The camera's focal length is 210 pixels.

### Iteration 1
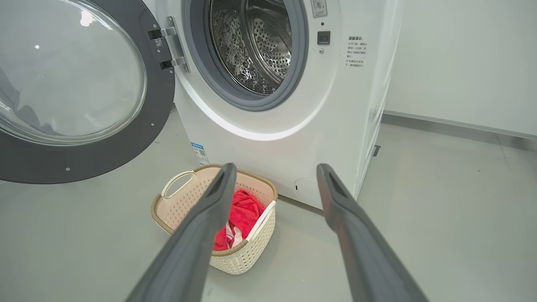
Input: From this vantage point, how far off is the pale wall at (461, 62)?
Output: 71.5 centimeters.
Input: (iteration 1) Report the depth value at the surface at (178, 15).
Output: 47.8 centimeters.
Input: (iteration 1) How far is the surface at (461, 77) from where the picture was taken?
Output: 73.9 centimeters.

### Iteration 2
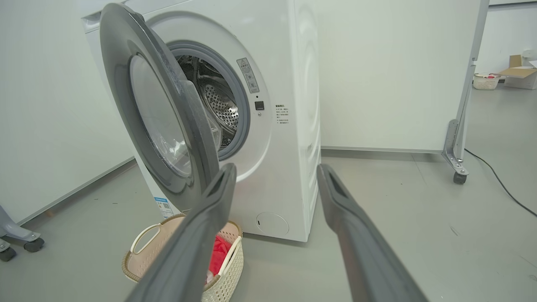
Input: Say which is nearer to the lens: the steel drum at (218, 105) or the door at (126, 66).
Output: The door.
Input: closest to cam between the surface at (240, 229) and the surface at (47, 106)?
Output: The surface at (240, 229).
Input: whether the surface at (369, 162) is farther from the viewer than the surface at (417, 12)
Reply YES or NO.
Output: YES.
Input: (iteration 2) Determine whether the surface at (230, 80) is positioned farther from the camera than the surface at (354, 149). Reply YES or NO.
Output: NO.
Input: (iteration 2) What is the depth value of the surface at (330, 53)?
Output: 94.5 centimeters.
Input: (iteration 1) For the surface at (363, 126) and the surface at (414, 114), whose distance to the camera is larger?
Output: The surface at (414, 114).
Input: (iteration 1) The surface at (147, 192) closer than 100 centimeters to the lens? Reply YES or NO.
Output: YES.
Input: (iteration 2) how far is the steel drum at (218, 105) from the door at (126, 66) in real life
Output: 21.7 centimeters.
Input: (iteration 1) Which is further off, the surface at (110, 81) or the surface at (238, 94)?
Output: The surface at (238, 94).
